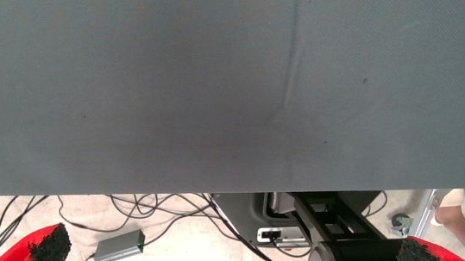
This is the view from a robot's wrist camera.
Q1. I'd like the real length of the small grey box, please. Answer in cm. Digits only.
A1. 24

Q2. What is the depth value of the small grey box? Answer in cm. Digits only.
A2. 149

